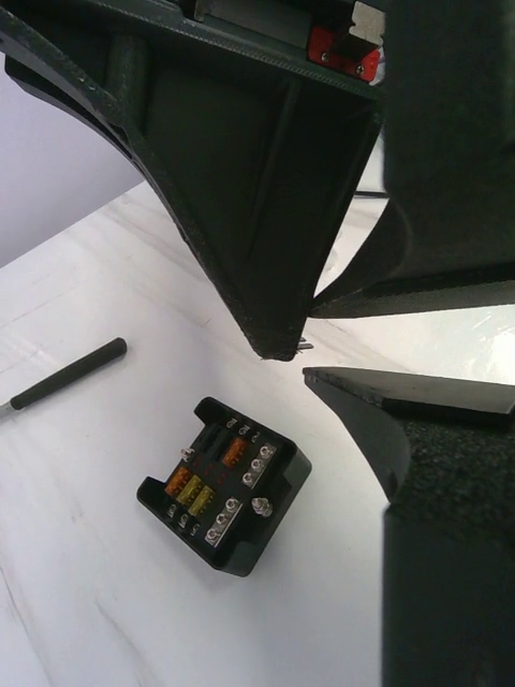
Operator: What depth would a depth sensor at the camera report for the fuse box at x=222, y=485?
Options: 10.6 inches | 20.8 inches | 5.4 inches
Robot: 10.6 inches
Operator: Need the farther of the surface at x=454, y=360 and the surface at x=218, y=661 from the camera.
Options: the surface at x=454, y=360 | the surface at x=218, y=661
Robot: the surface at x=454, y=360
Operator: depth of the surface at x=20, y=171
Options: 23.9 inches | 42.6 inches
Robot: 23.9 inches
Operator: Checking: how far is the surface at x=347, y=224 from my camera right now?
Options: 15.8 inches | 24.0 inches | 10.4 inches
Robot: 15.8 inches
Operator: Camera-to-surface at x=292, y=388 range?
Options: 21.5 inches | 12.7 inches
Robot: 12.7 inches
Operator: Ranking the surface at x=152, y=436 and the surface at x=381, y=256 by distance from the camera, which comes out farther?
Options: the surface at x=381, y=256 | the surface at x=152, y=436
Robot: the surface at x=152, y=436
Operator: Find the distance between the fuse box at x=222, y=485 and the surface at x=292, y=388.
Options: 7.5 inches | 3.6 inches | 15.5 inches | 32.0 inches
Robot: 3.6 inches
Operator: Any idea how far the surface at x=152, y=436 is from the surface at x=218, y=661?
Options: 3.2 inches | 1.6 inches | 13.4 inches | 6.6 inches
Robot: 6.6 inches
